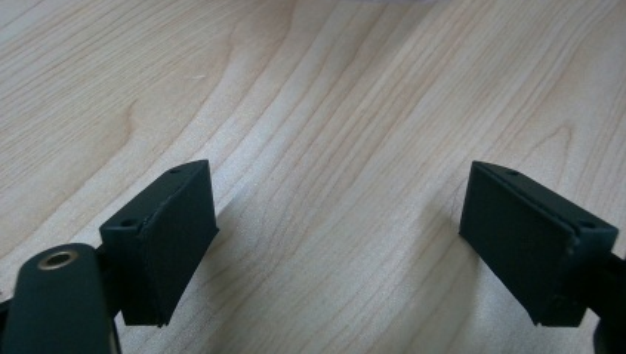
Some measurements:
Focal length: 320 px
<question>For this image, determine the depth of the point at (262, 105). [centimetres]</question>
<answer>12.3</answer>
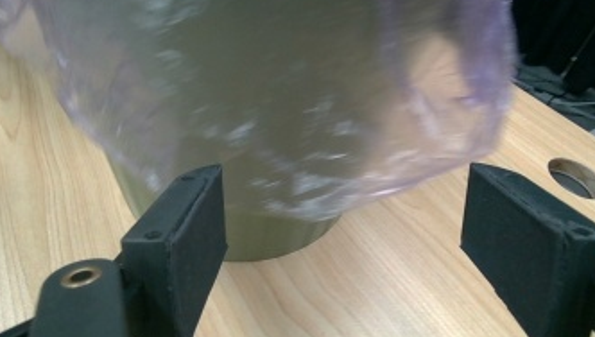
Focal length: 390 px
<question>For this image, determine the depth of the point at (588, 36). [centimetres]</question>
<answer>169.6</answer>
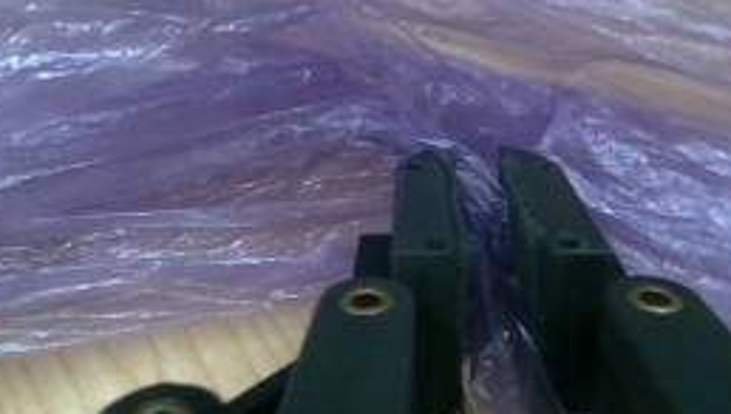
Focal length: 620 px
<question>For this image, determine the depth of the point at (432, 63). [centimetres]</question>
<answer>12.2</answer>
